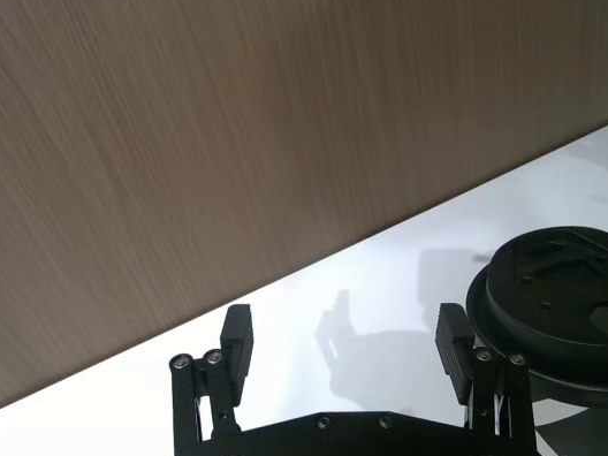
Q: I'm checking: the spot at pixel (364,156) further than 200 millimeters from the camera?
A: yep
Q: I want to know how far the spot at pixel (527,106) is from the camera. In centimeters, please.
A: ~46.2 centimeters
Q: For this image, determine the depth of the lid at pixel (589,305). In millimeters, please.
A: ~163 millimeters
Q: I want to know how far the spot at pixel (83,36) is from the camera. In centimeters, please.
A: ~28.9 centimeters
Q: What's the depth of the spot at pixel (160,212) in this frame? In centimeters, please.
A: ~35.1 centimeters
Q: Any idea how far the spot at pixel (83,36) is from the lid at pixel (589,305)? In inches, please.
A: ~12.3 inches
